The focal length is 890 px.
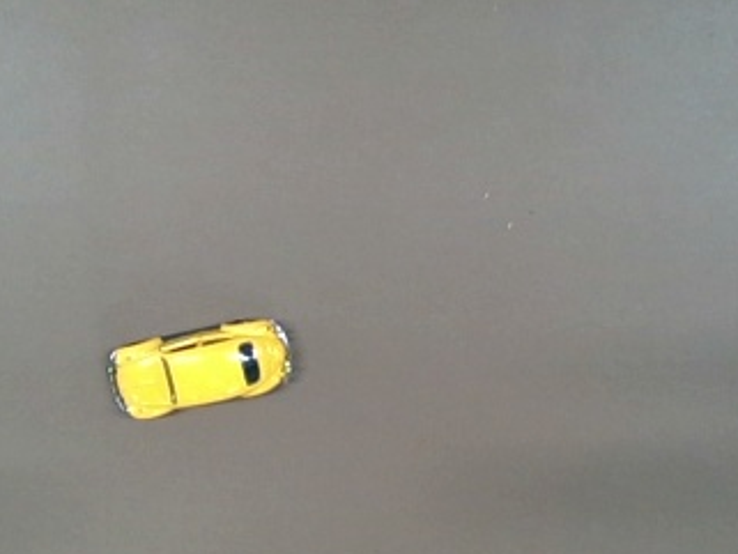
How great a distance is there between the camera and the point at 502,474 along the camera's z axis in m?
0.570

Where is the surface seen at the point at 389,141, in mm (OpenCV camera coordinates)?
(12, -82, 544)

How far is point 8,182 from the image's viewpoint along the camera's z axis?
21.11 inches

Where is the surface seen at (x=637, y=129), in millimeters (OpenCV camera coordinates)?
(162, -89, 549)

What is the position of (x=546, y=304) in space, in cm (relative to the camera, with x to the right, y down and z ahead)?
(10.9, 1.7, 55.9)

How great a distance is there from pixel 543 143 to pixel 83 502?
0.368m

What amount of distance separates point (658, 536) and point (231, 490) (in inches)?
10.87

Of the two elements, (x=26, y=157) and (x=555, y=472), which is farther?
(x=555, y=472)

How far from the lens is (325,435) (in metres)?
0.563

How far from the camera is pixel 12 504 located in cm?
55.9

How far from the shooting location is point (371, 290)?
0.554 meters

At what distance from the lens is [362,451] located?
1.853 feet

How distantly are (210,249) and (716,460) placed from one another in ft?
1.135

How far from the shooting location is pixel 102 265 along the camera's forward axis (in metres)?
0.545

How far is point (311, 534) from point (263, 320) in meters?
0.144

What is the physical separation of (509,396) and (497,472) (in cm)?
5.0

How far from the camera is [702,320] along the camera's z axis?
1.850 feet

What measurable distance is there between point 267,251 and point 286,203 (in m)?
0.032

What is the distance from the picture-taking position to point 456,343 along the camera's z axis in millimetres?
559
